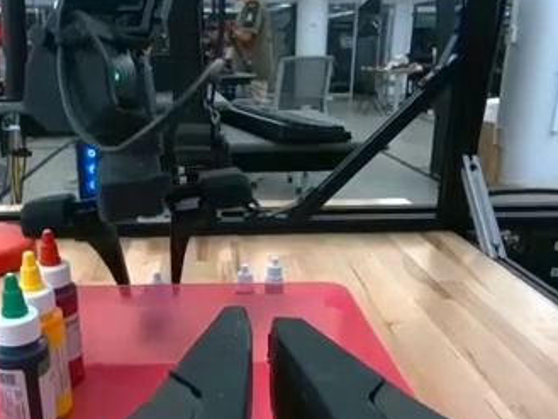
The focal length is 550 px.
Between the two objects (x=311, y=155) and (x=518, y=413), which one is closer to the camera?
(x=518, y=413)

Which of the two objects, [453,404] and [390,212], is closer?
[453,404]

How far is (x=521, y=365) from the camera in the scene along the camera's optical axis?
0.490 meters

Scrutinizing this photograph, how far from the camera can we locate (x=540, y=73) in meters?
3.741

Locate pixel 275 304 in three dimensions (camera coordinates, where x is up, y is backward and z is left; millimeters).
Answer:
(-78, -447, 4)

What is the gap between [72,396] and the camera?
393 millimetres

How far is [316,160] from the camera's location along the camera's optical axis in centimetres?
125.6

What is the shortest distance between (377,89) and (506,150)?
1130mm

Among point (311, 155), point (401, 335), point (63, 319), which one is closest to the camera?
point (63, 319)

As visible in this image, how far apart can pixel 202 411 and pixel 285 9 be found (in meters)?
4.842

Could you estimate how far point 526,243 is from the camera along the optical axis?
0.890 m

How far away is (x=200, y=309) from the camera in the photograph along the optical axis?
0.442 metres

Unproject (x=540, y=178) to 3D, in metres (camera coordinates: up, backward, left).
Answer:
(0.198, -3.891, -1.726)

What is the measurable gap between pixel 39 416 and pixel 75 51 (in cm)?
23.8

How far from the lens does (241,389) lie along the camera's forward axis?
71mm

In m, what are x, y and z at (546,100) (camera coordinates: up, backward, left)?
(0.691, -3.768, -1.701)

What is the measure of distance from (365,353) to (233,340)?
0.325m

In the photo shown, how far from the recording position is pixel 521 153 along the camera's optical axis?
3.900m

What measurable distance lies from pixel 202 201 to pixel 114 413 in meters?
0.183

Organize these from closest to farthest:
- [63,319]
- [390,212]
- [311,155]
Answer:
[63,319] < [390,212] < [311,155]

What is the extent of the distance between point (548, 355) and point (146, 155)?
39.2 centimetres

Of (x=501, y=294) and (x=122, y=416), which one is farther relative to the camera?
(x=501, y=294)

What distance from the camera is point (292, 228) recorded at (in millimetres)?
832
